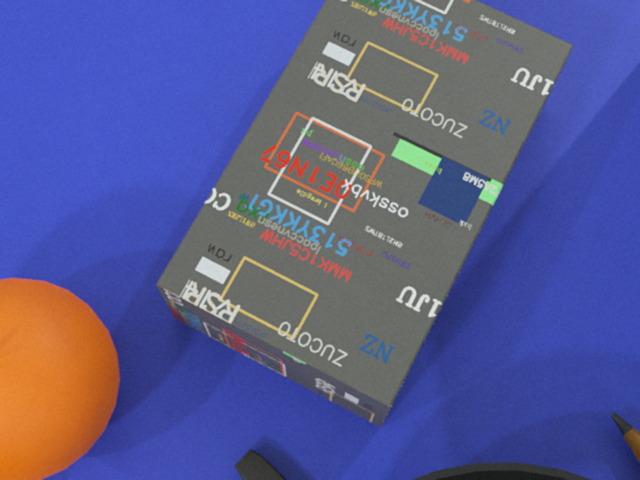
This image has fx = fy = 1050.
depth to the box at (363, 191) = 422mm
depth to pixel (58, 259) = 475mm
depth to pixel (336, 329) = 405mm
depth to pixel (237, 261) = 413mm
